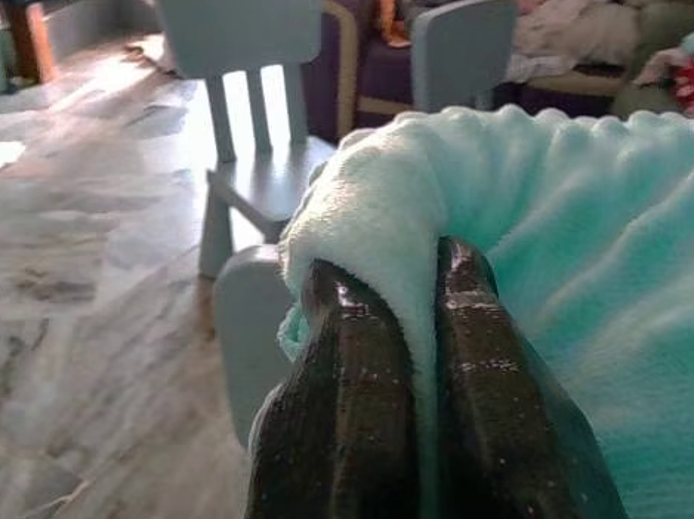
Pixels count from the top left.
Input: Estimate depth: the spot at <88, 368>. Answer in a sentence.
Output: It's roughly 1.135 metres from the lens.
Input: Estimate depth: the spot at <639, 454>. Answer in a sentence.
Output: It's roughly 0.079 metres from the lens.
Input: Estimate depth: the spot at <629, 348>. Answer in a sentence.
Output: It's roughly 0.090 metres from the lens.
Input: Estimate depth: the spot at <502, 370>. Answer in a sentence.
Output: It's roughly 0.064 metres from the lens.
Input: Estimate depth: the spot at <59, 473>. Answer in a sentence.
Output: It's roughly 0.971 metres from the lens.
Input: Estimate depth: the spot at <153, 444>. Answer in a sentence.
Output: It's roughly 1.020 metres from the lens.
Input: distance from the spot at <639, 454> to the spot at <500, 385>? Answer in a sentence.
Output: That's roughly 0.031 metres.
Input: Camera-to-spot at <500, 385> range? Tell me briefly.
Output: Looks like 0.062 metres.
